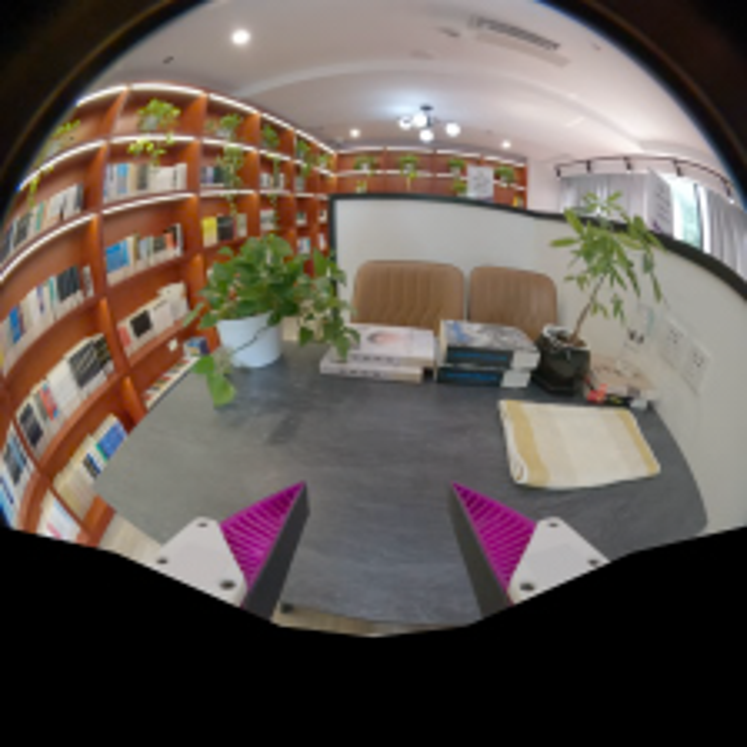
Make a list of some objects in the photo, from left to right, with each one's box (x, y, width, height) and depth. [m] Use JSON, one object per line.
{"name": "potted plant in white pot", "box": [183, 233, 174, 174], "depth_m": 0.504}
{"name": "hanging green plant", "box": [217, 143, 30, 70], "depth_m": 1.585}
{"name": "hanging green plant", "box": [260, 123, 20, 27], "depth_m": 1.971}
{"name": "book", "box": [320, 347, 104, 37], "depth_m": 0.603}
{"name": "book", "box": [347, 323, 87, 44], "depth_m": 0.621}
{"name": "brown leather chair", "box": [353, 260, 111, 73], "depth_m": 1.046}
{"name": "hanging green plant", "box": [397, 153, 23, 37], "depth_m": 3.697}
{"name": "book", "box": [434, 367, 96, 20], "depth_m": 0.571}
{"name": "book", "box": [440, 320, 100, 50], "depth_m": 0.546}
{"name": "brown leather chair", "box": [467, 267, 90, 73], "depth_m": 1.036}
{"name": "hanging green plant", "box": [494, 163, 23, 24], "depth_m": 3.469}
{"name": "folded striped cloth", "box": [497, 400, 163, 90], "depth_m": 0.400}

